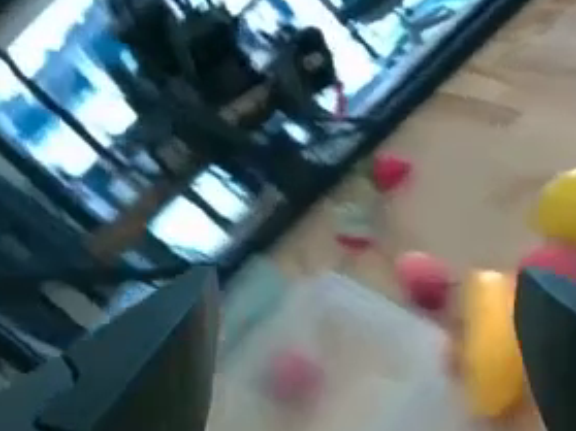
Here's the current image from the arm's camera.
Estimate the depth separation of the spot at (513, 139) relative to the spot at (364, 427). Use inches. 4.8 inches.
From where the camera stands, is the spot at (15, 234) or the spot at (190, 421) closer? The spot at (190, 421).
How far back from the lens is the spot at (23, 201), in inches? 88.8 inches.
Estimate depth: the spot at (395, 372). Use inches. 16.3 inches.
i need the depth for the spot at (498, 29)
Use inches. 28.7 inches.
